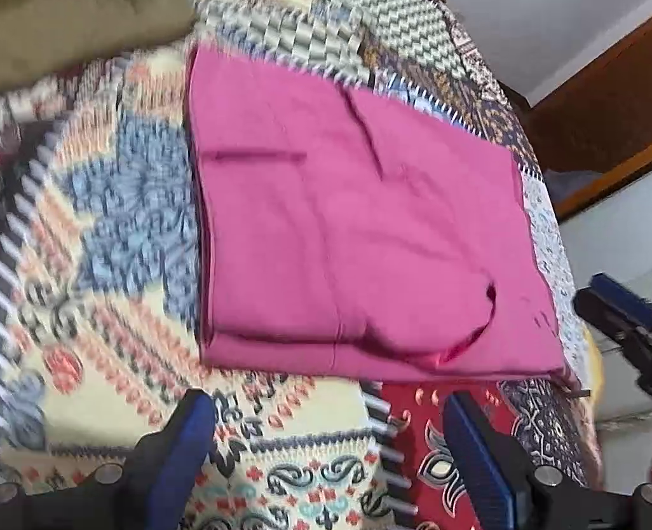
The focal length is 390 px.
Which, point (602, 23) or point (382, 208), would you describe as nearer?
point (382, 208)

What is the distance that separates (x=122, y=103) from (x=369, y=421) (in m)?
0.195

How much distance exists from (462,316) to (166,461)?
0.437 feet

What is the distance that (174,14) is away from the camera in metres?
0.225

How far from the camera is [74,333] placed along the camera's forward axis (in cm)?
11.6

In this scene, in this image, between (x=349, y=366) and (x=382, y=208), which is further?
(x=382, y=208)

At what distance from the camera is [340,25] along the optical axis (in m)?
0.338

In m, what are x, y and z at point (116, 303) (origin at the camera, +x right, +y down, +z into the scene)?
(-0.077, 0.013, 0.129)

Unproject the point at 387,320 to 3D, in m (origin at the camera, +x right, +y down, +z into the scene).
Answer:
(0.023, 0.020, 0.142)

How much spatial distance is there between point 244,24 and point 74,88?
5.38 inches

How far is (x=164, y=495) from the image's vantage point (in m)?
0.067

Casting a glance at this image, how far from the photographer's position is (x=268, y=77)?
22.7cm

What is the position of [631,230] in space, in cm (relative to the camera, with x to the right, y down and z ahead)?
(108.7, -14.8, 107.7)

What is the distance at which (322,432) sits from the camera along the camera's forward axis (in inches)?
4.98

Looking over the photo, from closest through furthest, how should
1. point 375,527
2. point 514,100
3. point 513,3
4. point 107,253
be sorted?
1. point 375,527
2. point 107,253
3. point 513,3
4. point 514,100

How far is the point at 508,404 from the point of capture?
0.554 ft

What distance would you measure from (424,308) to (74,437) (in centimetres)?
13.9

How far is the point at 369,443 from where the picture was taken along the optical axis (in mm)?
129

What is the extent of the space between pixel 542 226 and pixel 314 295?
375mm

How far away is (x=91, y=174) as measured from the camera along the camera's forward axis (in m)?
0.150

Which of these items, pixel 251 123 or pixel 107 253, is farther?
pixel 251 123

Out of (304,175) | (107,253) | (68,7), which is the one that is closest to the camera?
(107,253)
